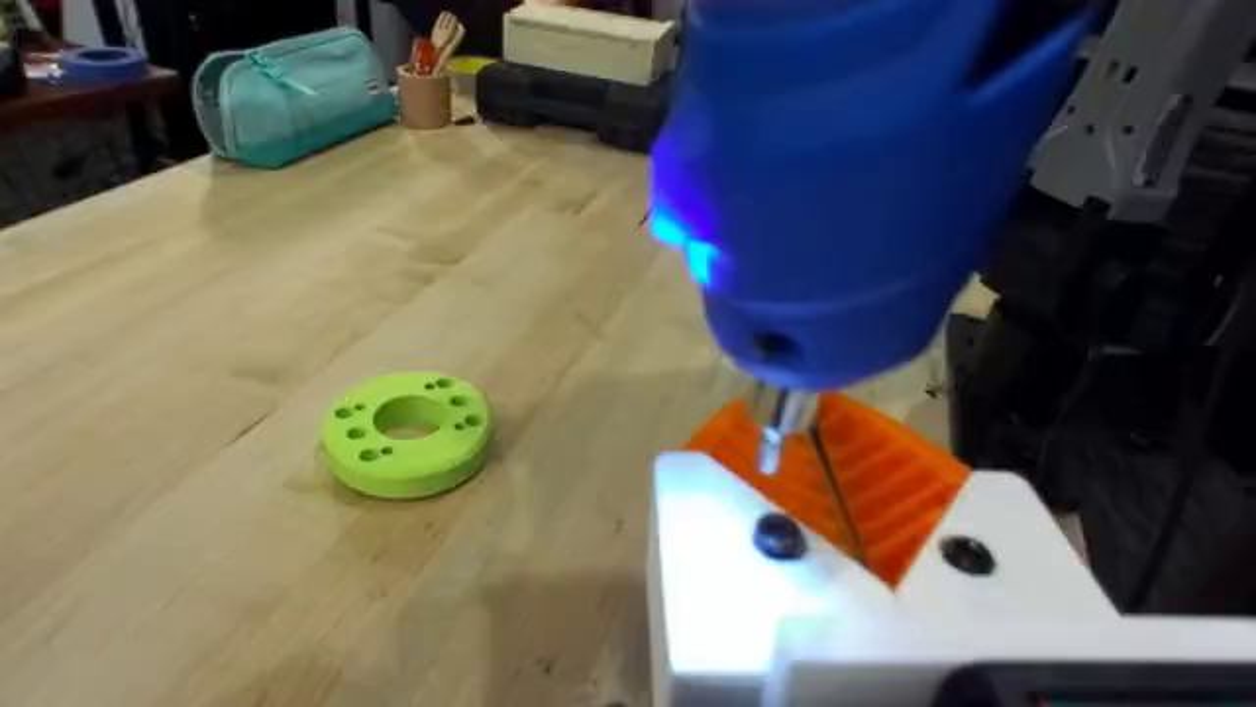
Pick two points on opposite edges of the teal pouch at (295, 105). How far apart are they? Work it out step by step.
Actual size ≈ 11.0 cm
Opposite edges: (281, 41), (306, 155)
Apparent size = √((306 − 281)² + (155 − 41)²) = 117 px
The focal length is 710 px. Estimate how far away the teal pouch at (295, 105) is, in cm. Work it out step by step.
Depth = focal length × actual size ÷ apparent size = 710 × 11.0 ÷ 117 = 66.8 cm
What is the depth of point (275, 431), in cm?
39.9
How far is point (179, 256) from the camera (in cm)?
54.1
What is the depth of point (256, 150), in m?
0.67
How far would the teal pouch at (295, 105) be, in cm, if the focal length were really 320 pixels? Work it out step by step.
Depth = focal length × actual size ÷ apparent size = 320 × 11.0 ÷ 117 = 30.1 cm
